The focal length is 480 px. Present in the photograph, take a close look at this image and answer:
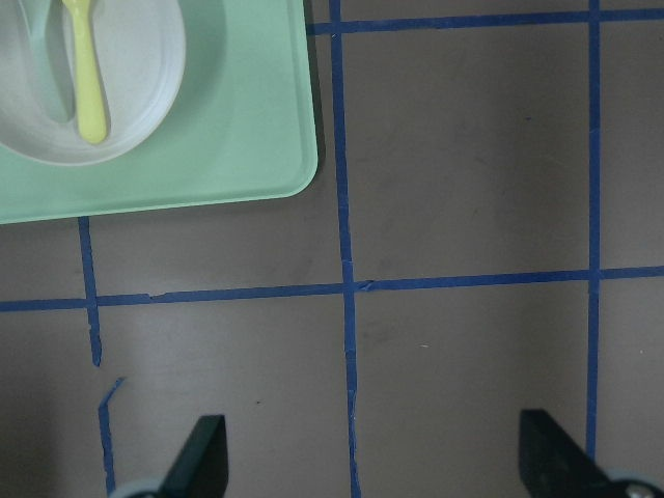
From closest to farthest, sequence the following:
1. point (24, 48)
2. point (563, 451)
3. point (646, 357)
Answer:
point (563, 451)
point (24, 48)
point (646, 357)

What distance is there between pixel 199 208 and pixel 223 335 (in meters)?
0.123

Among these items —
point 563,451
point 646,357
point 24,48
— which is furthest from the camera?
point 646,357

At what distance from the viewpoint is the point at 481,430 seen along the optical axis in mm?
479

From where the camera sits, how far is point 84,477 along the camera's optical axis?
1.566 ft

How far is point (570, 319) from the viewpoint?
1.527 feet

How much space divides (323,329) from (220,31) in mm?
285

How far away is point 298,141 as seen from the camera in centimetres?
43.5

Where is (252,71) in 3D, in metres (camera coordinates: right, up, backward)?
(-0.071, 0.159, -0.426)

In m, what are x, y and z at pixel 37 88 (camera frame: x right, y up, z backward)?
(-0.262, 0.144, -0.424)

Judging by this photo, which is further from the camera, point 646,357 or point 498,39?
point 646,357

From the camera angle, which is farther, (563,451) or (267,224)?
(267,224)

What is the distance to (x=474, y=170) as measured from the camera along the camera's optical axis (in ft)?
1.458

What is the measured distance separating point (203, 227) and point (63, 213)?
127mm

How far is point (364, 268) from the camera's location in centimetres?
45.5

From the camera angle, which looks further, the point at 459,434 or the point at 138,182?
the point at 459,434

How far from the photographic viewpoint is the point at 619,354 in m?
0.471

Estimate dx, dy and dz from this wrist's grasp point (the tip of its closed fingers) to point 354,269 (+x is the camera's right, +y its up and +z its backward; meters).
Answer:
(0.008, 0.040, -0.294)

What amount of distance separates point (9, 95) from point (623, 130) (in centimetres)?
55.5

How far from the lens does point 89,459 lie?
1.558 feet

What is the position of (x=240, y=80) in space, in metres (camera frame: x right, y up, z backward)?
(-0.083, 0.151, -0.427)

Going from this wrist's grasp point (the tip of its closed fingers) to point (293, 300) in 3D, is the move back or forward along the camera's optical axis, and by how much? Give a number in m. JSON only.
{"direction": "forward", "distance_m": 0.297}

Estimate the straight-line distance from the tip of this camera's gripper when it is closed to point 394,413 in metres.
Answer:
0.335

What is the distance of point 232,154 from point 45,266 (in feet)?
0.672

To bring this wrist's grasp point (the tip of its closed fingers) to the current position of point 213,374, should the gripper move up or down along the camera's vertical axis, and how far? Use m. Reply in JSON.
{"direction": "down", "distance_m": 0.062}

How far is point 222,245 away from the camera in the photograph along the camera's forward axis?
44.9cm
